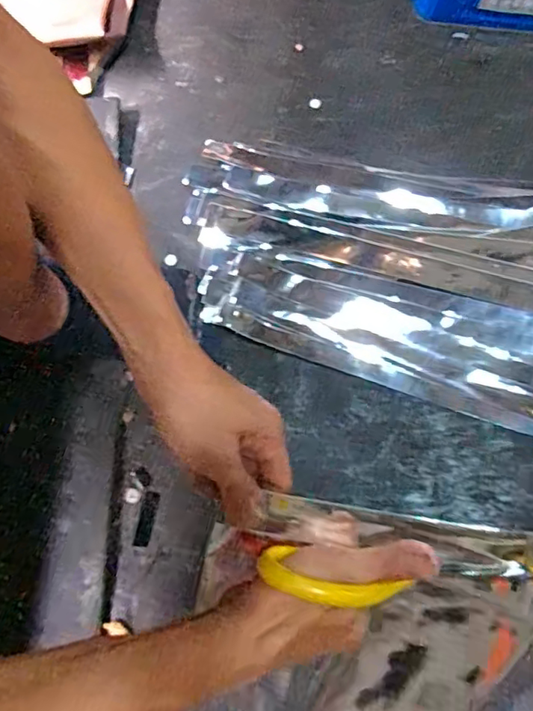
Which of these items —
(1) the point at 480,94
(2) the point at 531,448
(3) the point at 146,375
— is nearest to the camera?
(3) the point at 146,375

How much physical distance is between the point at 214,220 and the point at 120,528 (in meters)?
0.281

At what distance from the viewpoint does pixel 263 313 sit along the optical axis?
52.6 centimetres

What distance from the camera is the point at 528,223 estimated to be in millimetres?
503

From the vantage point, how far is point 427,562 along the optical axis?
0.370 metres

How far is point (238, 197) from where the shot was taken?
52.8cm

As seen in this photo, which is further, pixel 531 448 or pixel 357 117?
pixel 357 117

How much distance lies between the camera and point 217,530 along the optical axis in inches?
20.63

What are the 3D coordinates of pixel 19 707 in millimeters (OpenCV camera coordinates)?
(-119, 162, 327)

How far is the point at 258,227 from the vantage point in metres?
0.522

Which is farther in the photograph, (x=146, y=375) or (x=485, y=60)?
(x=485, y=60)

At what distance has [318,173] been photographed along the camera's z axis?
1.774 ft

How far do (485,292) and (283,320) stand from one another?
19.6 cm

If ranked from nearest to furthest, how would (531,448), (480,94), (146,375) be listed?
(146,375), (531,448), (480,94)

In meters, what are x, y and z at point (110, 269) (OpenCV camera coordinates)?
(-0.097, -0.057, 0.341)

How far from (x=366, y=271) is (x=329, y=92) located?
8.81 inches

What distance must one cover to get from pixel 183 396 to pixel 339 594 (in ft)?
0.484

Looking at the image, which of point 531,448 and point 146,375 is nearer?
point 146,375

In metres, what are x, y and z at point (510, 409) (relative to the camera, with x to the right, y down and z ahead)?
(0.219, 0.041, 0.508)

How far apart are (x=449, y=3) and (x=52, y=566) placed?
677 millimetres

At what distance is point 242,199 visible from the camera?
527 millimetres

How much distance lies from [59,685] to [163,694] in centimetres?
5.3

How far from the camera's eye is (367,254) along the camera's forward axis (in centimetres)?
52.3
